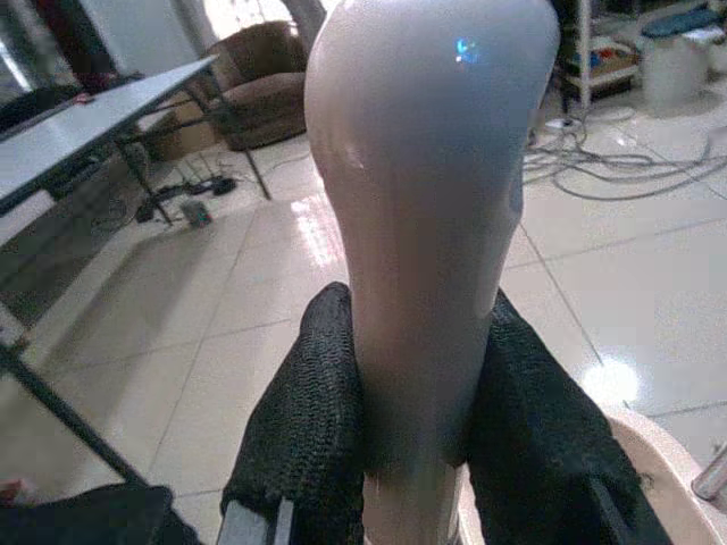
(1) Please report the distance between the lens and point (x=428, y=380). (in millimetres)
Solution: The depth of point (x=428, y=380) is 62 mm.
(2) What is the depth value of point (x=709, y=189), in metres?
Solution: The depth of point (x=709, y=189) is 1.208 m.
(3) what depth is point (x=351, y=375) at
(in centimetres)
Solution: Measured from the camera, point (x=351, y=375) is 6.5 cm away.
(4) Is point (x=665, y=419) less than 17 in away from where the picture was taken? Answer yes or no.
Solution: no
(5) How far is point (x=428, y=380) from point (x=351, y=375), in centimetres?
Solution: Point (x=428, y=380) and point (x=351, y=375) sit about 1.1 cm from each other.
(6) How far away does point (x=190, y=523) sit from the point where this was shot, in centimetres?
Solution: The depth of point (x=190, y=523) is 88.7 cm.
